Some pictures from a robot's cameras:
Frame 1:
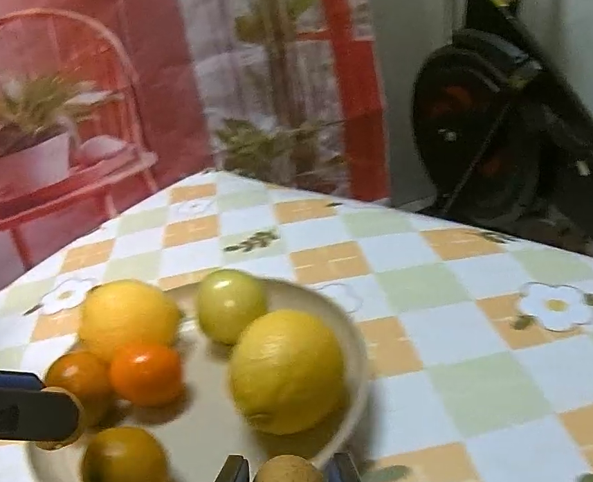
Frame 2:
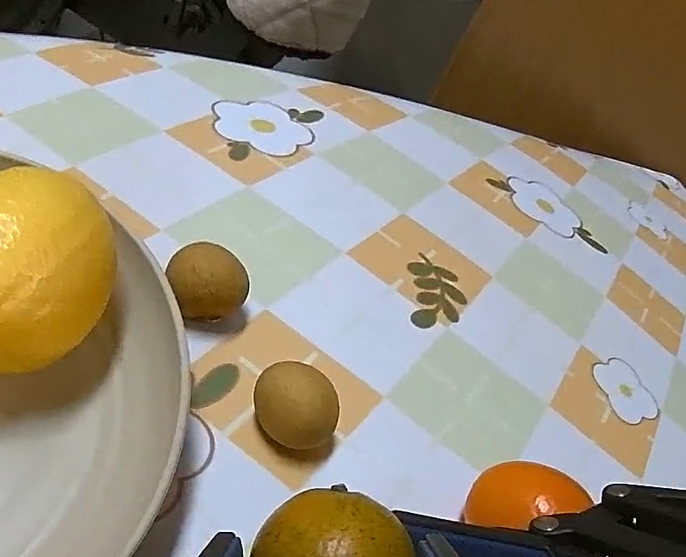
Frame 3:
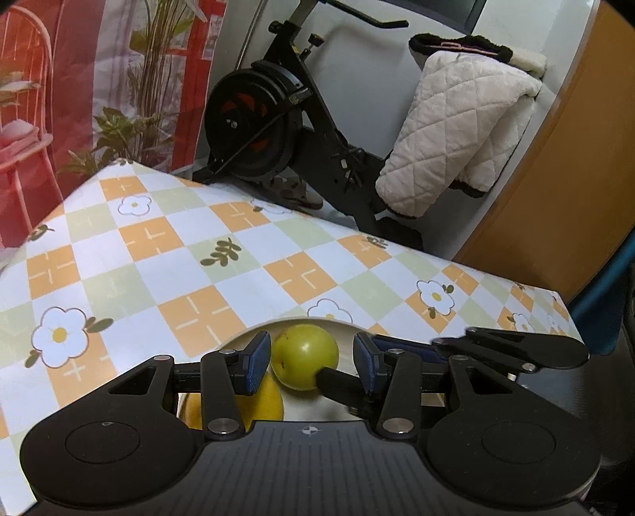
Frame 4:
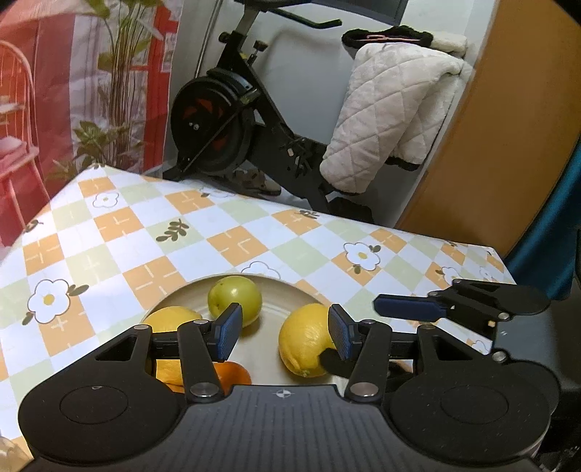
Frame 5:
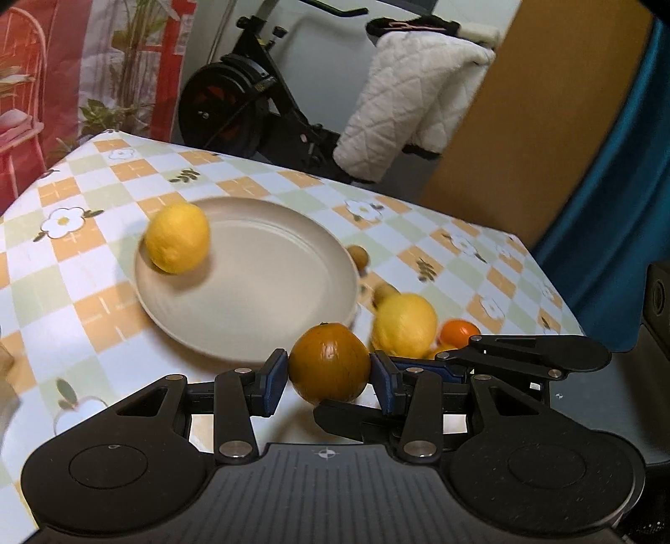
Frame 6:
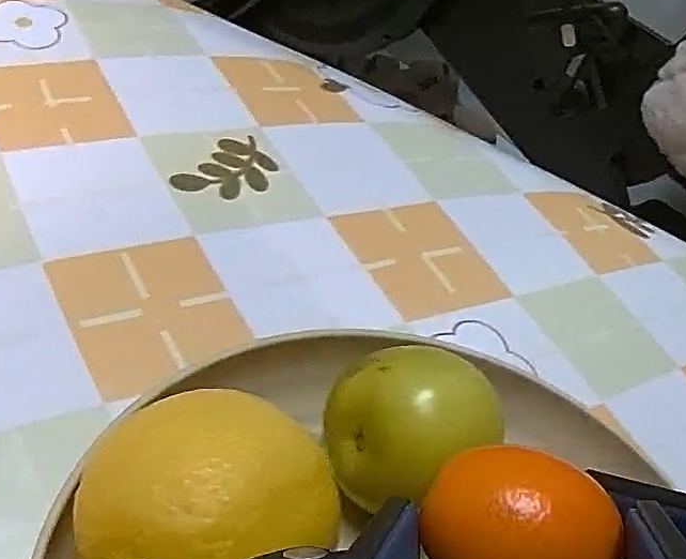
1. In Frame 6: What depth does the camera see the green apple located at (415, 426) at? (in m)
0.189 metres
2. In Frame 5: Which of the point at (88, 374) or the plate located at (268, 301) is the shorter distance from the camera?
the point at (88, 374)
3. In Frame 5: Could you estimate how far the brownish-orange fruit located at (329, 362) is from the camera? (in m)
0.143 metres
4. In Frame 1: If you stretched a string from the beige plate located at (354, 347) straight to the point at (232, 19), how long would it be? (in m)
0.813 metres
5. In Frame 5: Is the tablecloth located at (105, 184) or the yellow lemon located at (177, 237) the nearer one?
the yellow lemon
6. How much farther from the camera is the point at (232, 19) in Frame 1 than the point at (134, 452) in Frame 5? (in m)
0.854 metres
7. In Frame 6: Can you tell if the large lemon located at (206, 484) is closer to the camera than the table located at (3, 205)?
yes
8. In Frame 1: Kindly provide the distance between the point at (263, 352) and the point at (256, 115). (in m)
0.830 metres
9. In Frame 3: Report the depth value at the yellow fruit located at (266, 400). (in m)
0.144 metres
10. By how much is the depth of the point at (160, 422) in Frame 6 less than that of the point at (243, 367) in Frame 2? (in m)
0.065 metres
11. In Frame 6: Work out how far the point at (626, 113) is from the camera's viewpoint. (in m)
0.936 metres
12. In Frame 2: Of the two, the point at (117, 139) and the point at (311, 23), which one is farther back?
the point at (311, 23)
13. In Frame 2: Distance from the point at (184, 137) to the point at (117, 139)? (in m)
0.034 metres
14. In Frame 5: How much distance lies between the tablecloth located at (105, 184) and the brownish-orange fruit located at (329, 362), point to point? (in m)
0.352 metres
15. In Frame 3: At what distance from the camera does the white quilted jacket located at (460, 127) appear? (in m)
0.562 metres
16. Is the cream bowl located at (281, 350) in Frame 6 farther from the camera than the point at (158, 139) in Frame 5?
no
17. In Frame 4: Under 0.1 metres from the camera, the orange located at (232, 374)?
no
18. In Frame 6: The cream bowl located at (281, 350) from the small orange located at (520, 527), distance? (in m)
0.092 metres
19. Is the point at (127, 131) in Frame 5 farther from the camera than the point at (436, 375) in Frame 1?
yes
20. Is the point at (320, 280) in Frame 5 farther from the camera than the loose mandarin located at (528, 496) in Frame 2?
yes
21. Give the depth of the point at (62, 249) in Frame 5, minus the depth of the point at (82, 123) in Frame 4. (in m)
-0.332 metres
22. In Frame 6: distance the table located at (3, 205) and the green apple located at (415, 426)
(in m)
0.156 metres
